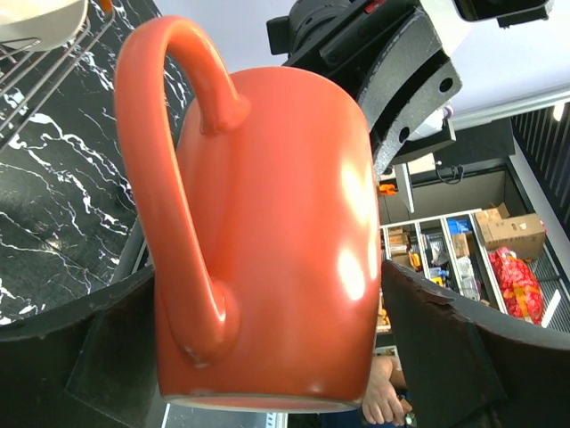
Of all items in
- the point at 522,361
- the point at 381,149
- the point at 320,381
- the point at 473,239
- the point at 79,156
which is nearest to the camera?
the point at 522,361

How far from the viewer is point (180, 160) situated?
4.38 inches

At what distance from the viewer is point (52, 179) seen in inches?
15.51

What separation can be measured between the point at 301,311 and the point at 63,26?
0.376m

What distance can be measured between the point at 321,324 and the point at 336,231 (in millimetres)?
26

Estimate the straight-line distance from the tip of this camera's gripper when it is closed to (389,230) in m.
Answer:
4.241

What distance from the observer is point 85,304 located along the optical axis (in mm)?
87

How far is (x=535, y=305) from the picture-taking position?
3.234 meters

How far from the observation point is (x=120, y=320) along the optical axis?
0.292 feet

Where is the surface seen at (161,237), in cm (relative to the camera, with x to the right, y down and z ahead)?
(-2.6, 0.4, 7.3)

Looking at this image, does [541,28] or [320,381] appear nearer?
[320,381]

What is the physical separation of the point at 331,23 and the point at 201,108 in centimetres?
11.6

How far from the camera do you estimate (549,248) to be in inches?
141.50

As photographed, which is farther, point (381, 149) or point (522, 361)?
point (381, 149)

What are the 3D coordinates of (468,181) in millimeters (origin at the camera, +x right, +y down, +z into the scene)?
(2137, -419, 4037)

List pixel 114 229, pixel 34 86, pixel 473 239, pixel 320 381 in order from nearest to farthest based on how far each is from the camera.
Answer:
pixel 320 381 → pixel 34 86 → pixel 114 229 → pixel 473 239

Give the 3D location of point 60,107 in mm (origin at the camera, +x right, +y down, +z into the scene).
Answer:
(-277, -135, 421)

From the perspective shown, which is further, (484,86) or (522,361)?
(484,86)

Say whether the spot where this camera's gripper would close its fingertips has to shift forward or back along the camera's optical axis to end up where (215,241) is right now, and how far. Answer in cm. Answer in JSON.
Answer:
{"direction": "back", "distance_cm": 5.7}

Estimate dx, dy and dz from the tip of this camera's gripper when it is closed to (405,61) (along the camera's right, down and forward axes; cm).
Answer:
(5.9, -9.3, 1.5)

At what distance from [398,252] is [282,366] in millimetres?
4201

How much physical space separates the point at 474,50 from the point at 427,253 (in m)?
3.475

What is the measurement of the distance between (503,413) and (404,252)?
4193 mm

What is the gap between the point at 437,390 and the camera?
0.301ft

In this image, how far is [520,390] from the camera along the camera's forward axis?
0.062 m

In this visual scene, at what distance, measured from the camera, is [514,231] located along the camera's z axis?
3567 mm

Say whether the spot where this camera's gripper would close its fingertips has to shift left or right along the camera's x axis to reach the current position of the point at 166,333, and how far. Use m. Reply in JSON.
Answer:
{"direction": "left", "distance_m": 0.029}
